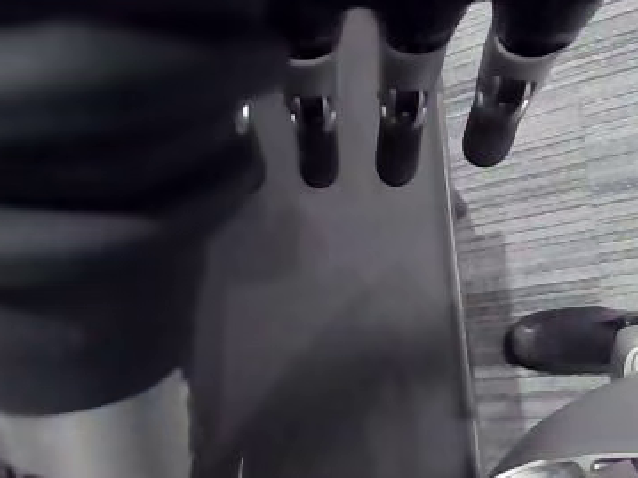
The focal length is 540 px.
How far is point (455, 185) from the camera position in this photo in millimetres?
675

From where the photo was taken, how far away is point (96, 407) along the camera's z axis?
5.5 cm

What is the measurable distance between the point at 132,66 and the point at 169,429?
0.041 m

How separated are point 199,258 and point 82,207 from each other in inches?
0.56

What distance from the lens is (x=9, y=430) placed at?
0.176ft

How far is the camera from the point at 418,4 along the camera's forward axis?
2.60 inches

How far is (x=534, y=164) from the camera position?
2.111 ft

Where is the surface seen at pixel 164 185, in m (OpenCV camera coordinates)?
(-0.014, -0.005, 0.050)

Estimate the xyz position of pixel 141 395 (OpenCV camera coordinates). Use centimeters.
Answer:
(-2.0, 1.7, 5.8)

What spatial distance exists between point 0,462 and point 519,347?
1.880 feet

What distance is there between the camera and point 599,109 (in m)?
0.622

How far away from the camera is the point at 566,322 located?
55.1cm

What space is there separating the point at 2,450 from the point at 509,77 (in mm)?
111

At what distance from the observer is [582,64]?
63.5 centimetres

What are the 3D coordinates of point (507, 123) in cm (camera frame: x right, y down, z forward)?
(5.6, -3.3, 16.5)

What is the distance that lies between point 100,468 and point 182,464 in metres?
0.012

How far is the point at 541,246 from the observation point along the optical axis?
62.8 cm
